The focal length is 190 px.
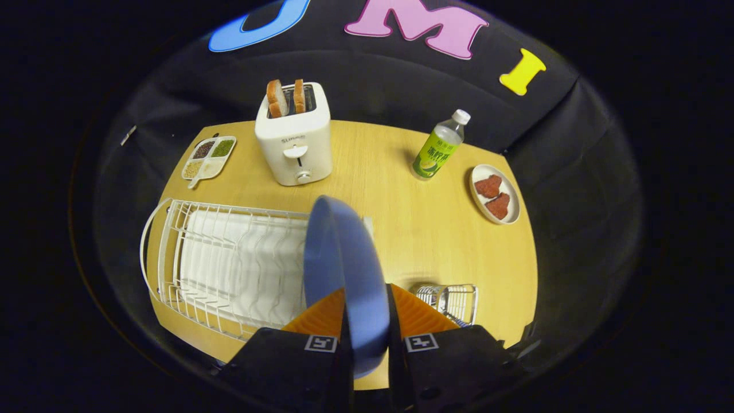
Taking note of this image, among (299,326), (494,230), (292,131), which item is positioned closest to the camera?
(299,326)

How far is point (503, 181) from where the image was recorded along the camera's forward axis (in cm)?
48.9

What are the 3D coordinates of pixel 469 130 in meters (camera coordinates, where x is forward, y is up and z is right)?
(0.610, 0.384, 0.390)

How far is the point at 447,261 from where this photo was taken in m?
0.353

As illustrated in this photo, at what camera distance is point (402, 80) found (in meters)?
0.411

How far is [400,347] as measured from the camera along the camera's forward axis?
6.3 centimetres

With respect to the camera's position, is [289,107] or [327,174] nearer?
[289,107]

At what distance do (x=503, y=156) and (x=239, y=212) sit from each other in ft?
2.868

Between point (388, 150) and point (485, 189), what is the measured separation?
29.1 cm

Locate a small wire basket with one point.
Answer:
[450,301]

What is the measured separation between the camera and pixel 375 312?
8.5 centimetres

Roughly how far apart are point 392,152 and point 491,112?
471mm

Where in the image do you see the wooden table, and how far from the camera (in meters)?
(424, 223), 0.382 meters

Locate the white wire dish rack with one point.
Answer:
(229, 269)

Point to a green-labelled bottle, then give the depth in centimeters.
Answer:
[438, 146], 32.3 centimeters

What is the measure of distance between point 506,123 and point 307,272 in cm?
88.5

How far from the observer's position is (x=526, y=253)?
0.404 m

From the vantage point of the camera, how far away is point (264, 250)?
0.928ft

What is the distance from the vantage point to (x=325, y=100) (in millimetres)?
277

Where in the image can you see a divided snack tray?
(209, 158)

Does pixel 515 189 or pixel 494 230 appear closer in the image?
pixel 494 230

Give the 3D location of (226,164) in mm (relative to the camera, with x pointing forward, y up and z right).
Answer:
(360, 145, -372)

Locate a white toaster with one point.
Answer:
[293,137]
